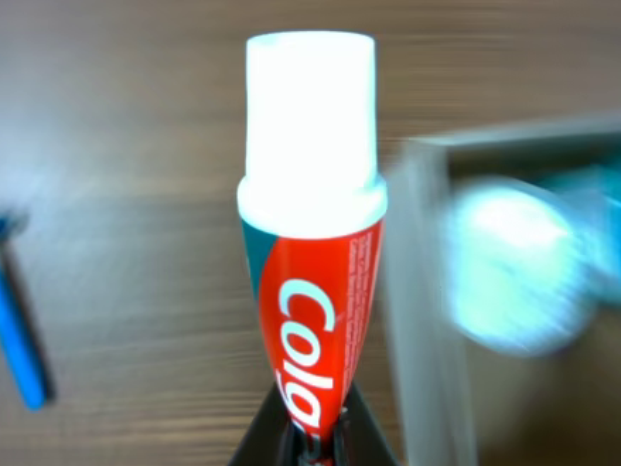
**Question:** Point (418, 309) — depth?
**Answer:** I'd say 23.6 centimeters.

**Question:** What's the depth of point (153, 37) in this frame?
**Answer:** Roughly 28.6 centimeters.

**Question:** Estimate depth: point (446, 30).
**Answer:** That's 30.0 centimeters.

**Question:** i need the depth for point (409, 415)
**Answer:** 28.1 centimeters from the camera.

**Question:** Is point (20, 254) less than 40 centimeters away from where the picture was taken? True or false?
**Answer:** True

